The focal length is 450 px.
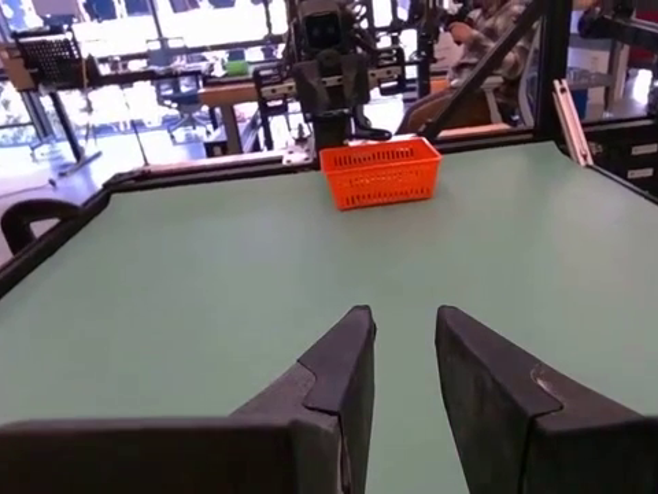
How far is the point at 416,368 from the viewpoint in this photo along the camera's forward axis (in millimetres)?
312

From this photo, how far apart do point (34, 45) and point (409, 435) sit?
4162 millimetres

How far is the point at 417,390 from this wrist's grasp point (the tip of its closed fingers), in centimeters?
20.6

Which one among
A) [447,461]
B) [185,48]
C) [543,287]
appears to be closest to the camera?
[447,461]

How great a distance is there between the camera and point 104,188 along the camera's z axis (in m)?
0.733

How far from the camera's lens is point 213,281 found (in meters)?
0.457

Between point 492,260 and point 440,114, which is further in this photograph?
point 440,114

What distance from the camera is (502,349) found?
78 mm

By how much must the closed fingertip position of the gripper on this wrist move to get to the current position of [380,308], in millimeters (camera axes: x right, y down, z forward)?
(26, 32, 271)

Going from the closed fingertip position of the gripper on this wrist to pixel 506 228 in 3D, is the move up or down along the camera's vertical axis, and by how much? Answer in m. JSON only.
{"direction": "up", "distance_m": 0.040}

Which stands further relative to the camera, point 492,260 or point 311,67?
point 311,67

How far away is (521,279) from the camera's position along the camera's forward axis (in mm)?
387

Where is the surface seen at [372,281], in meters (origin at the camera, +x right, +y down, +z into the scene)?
(0.041, 0.033, 0.416)

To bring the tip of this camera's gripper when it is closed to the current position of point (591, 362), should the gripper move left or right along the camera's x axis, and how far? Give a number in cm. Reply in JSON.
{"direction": "right", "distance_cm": 16.3}

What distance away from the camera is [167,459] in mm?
37

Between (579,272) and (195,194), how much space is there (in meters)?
0.549

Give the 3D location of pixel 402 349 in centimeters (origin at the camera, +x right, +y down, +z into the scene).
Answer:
(5.6, 7.7, 33.1)

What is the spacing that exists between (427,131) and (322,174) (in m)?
0.177

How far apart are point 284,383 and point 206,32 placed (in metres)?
3.756

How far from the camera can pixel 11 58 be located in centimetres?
345.6

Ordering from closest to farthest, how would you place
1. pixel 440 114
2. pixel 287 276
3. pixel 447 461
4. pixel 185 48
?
pixel 447 461 → pixel 287 276 → pixel 440 114 → pixel 185 48

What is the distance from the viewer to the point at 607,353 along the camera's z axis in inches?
11.66

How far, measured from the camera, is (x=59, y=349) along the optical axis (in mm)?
396

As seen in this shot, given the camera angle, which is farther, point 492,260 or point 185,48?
point 185,48

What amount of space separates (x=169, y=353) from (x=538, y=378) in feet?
1.139

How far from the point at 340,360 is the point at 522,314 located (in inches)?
12.29

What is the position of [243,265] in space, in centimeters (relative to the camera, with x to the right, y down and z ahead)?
(-9.0, 2.0, 48.0)
